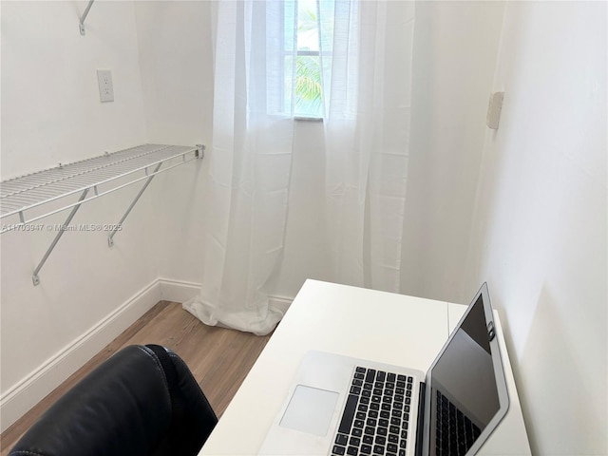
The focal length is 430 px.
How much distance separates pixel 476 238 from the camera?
1.75 m

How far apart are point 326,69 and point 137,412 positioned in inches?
61.0

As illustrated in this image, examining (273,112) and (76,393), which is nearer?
(76,393)

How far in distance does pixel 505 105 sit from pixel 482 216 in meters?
0.44

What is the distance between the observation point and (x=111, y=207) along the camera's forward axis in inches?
81.9

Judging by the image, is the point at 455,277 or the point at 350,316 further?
the point at 455,277

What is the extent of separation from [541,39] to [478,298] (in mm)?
663

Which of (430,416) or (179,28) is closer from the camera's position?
(430,416)

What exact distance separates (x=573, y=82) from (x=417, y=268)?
56.2 inches

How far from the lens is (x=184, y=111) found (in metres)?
2.18

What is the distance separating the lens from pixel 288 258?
2.28m

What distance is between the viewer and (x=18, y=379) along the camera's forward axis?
171cm

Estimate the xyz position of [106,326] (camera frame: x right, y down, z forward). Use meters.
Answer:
(-0.98, 0.49, 2.16)

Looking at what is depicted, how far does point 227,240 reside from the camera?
216 centimetres

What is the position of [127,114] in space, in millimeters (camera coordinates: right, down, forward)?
(-860, -554, 2109)

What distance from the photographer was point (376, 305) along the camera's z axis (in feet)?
4.02

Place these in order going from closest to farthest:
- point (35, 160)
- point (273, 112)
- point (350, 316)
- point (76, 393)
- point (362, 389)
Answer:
point (76, 393) → point (362, 389) → point (350, 316) → point (35, 160) → point (273, 112)

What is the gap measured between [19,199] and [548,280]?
4.83 ft

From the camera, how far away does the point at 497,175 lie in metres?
1.43

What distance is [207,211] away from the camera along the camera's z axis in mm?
2258

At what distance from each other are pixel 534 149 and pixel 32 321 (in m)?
1.87

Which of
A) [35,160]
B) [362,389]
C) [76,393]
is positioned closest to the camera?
[76,393]

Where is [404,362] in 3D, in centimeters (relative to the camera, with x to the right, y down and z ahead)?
(23, 31, 100)
